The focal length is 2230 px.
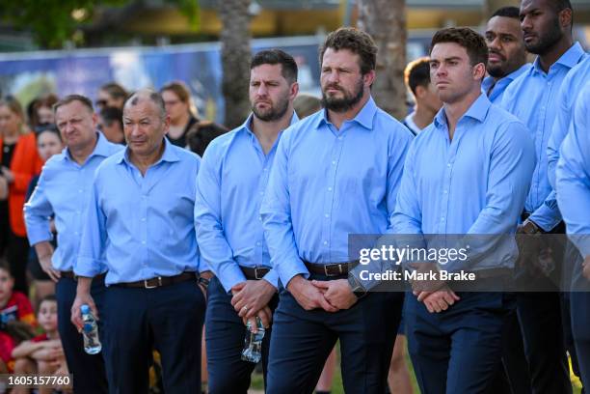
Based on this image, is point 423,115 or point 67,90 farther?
point 67,90

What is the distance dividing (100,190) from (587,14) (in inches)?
2503

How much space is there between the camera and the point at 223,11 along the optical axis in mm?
30391

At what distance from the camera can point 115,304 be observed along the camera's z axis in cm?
1531

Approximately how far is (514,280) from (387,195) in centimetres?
98

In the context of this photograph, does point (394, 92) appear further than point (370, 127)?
Yes

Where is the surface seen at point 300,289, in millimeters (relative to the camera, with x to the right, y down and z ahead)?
(30, 522, 12641)

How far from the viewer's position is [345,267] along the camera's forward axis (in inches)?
502

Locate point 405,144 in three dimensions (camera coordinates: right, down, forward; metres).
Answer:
(0.65, -0.31, 13.05)

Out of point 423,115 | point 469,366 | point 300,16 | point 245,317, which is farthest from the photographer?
point 300,16

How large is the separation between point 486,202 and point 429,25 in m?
67.5

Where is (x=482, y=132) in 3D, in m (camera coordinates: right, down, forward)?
(1.01, -0.34, 11.97)

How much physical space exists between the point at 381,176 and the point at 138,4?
2339 inches

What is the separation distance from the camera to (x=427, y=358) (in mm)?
12148

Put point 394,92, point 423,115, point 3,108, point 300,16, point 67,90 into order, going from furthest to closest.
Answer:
point 300,16, point 67,90, point 3,108, point 394,92, point 423,115

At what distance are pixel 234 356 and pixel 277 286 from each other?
0.60 m

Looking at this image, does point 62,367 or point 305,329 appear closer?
point 305,329

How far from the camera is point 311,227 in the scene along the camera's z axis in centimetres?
1287

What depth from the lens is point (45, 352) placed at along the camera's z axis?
63.4 ft

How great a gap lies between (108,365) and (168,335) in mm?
655

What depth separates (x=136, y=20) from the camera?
7544 cm

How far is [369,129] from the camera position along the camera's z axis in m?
13.0

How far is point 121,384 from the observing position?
15.3 metres
